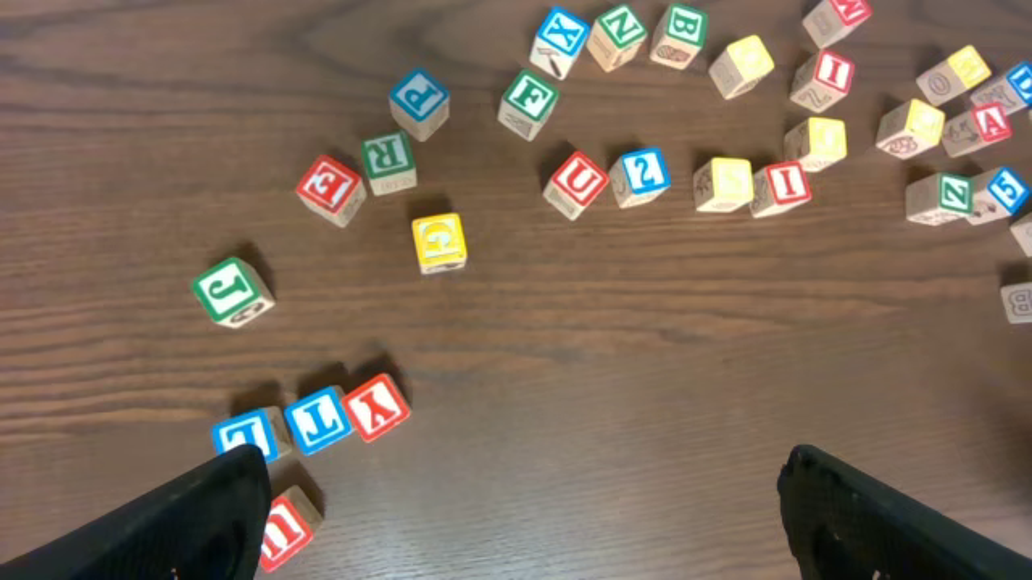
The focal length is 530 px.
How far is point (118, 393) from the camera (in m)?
0.32
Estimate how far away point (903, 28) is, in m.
0.46
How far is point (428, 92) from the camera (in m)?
0.34
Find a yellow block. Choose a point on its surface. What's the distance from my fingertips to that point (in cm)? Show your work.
Where the fingertips would meet: pixel (514, 475), depth ≈ 9.5 cm
Yellow block: pixel (724, 182), depth ≈ 36.8 cm
Ahead = object depth - fingertip depth = 36.8 - 9.5 = 27.3 cm
Right of the fingertips ≈ 14.5 cm
Down from the fingertips ≈ -11.0 cm
Distance = √(ahead² + right² + down²) = √(27.3² + 14.5² + (-11.0)²) = 32.8 cm
